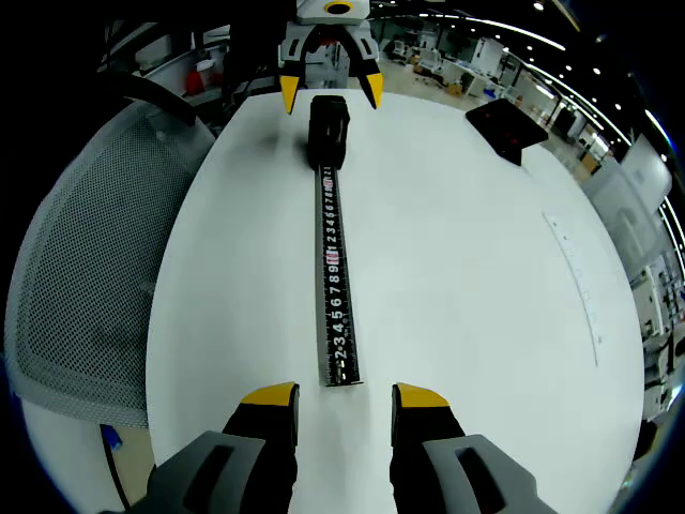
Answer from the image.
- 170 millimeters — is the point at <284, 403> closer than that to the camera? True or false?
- true
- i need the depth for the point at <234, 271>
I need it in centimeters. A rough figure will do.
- 19 centimeters
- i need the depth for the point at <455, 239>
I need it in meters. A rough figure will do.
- 0.22 meters
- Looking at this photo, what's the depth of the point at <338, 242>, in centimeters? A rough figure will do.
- 20 centimeters
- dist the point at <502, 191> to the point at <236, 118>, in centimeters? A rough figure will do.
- 49 centimeters
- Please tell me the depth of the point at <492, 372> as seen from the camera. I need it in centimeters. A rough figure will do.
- 16 centimeters
